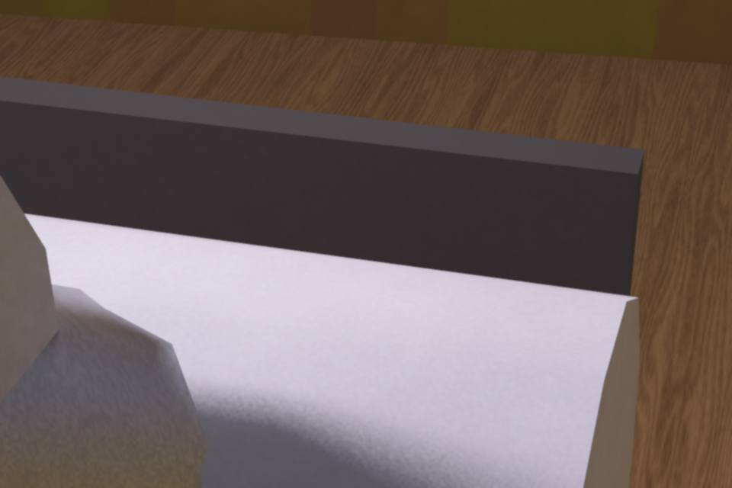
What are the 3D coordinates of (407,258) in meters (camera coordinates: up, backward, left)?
(-0.005, -0.658, -0.013)

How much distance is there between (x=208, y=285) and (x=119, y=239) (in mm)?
20

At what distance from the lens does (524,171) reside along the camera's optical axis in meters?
0.636

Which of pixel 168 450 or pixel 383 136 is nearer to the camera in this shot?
pixel 168 450

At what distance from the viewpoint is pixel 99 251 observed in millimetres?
304

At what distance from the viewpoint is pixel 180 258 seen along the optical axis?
30.2cm

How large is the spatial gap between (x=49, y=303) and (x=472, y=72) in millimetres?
3336

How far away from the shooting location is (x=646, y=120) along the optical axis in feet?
11.169

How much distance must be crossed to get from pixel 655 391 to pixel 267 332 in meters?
2.347

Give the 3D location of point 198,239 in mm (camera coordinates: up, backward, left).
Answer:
(1, -321, 26)

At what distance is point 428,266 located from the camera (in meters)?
0.658

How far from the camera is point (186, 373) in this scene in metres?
0.280

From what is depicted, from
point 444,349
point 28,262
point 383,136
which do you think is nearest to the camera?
point 28,262

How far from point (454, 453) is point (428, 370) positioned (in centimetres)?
1.4

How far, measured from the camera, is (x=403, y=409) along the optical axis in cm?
27.3

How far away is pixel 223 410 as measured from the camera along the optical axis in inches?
10.85

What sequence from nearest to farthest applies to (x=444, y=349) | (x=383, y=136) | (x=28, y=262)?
1. (x=28, y=262)
2. (x=444, y=349)
3. (x=383, y=136)

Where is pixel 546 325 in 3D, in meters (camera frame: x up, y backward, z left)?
(-0.012, -0.287, -0.025)

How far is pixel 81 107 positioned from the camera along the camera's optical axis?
2.178ft

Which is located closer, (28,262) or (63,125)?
(28,262)

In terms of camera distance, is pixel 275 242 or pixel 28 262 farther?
pixel 275 242

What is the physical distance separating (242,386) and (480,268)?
1.247ft

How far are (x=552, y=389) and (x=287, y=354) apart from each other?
0.037 m
